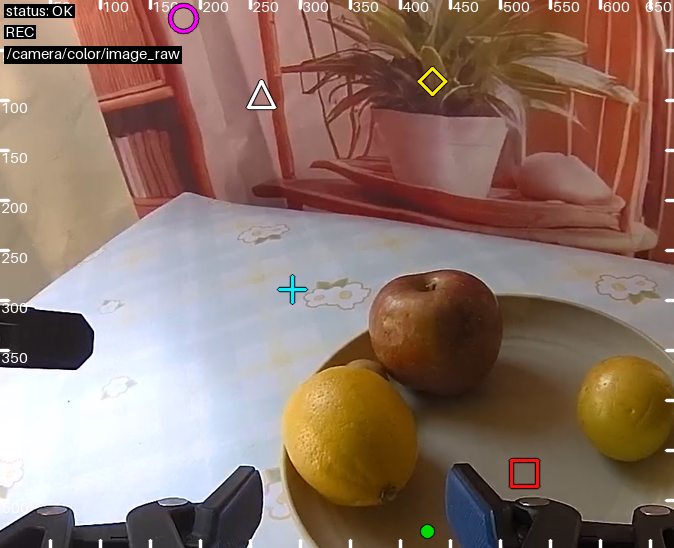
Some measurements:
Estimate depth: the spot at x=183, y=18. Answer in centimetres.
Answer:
59.4 centimetres.
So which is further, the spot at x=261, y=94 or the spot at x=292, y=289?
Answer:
The spot at x=261, y=94.
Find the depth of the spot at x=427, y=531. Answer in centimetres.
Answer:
21.4 centimetres.
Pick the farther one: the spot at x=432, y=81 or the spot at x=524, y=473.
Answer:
The spot at x=432, y=81.
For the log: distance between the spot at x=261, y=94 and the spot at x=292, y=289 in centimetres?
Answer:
30.8 centimetres.
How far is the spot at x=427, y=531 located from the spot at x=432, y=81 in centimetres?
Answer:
41.0 centimetres.
